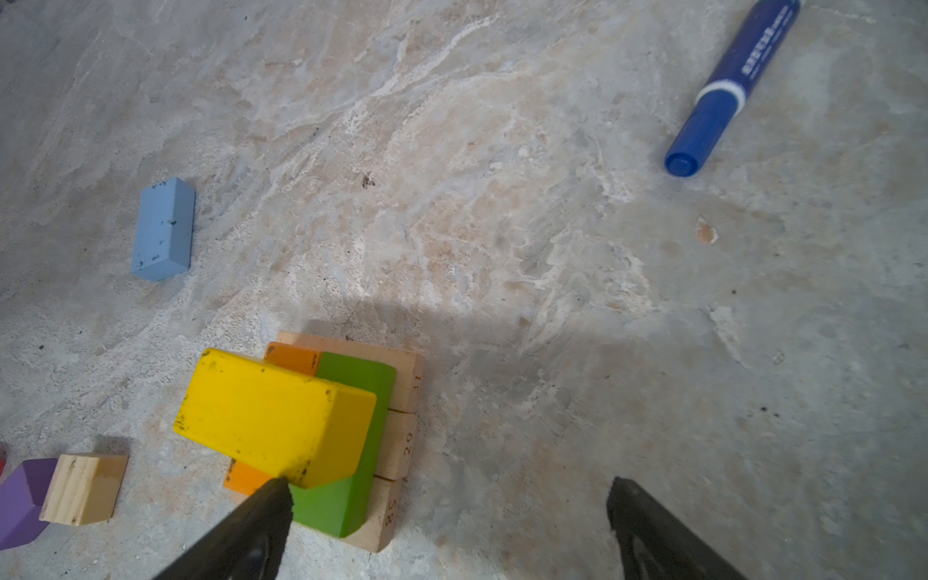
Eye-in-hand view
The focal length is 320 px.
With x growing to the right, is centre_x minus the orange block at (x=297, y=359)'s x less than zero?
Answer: no
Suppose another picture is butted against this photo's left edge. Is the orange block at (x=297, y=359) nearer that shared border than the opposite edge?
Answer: yes
